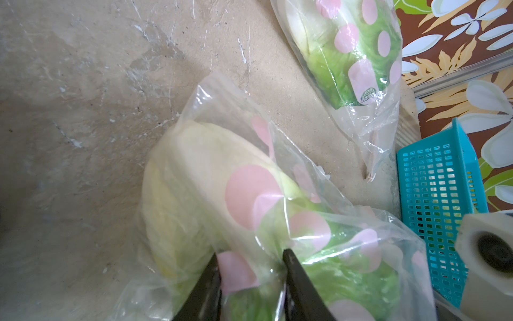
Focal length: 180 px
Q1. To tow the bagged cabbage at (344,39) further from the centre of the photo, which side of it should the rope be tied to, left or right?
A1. right

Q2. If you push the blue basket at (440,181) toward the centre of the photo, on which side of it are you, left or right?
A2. right

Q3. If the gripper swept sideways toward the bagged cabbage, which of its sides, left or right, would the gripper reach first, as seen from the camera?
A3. left

